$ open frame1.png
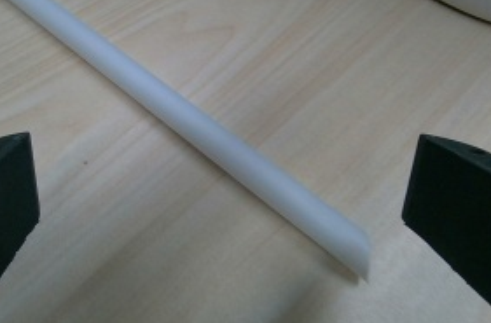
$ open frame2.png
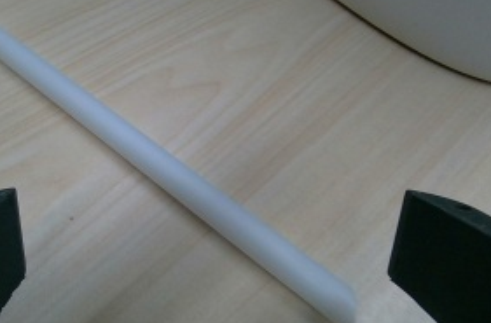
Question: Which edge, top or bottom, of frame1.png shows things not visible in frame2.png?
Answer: bottom

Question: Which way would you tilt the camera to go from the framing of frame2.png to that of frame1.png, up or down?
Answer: down

